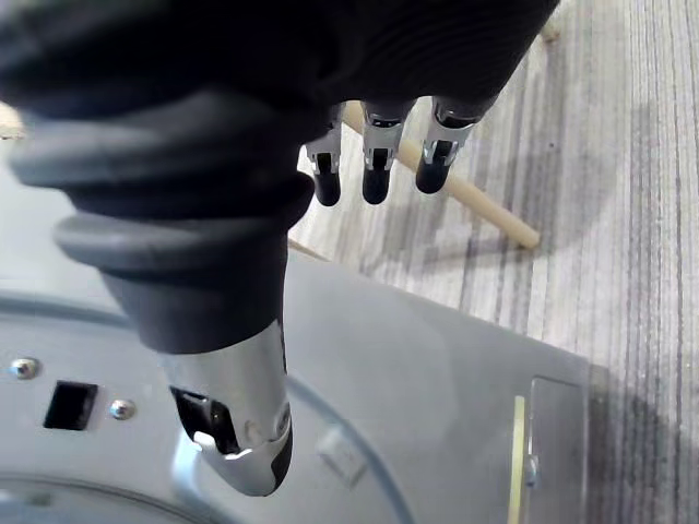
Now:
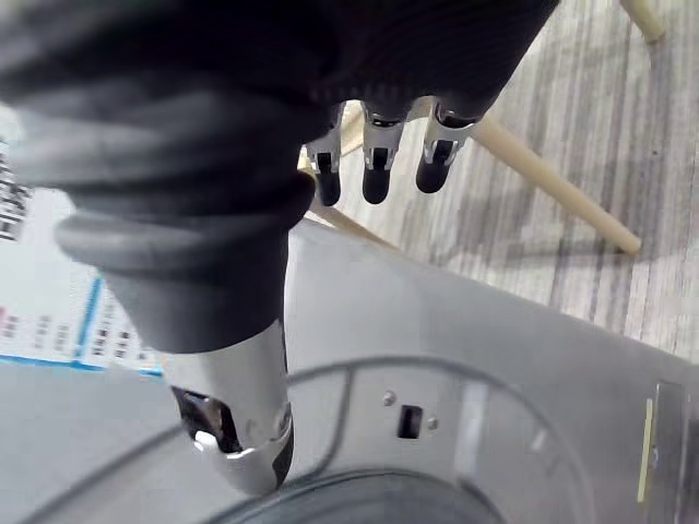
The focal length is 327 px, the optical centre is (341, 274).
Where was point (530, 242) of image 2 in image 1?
[443, 246]
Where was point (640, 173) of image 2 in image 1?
[538, 166]
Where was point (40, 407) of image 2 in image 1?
out of view
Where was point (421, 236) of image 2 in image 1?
[352, 247]
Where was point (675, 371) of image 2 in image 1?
[569, 371]
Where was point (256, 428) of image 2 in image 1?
on the gripper
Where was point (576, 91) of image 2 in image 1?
hidden
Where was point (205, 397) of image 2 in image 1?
on the gripper
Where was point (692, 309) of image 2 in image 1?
[590, 302]
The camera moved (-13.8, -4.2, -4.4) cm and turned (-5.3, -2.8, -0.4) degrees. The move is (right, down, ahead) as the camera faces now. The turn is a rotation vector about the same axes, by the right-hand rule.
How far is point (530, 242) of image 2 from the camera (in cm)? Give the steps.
Same point in image 1: (443, 246)
Lens distortion: small
Without the rotation = (443, 246) rotated by (5.3, 2.8, 0.4) degrees = (463, 215)
Disparity in x = 463 - 530 = -67 px
Pixels from centre = 463 - 341 = 122 px
Depth = (focal length × move right - pixels from centre × move ahead) / disparity = (327 × (-13.8) - 122 × (-4.4)) / (-67) = (-4512.6 - (-536.8)) / (-67) = -3975.8 / (-67) = 59.3 cm
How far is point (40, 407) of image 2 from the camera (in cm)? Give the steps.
Same point in image 1: out of view, so can't triangulate
Depth ≈ 10.4 cm
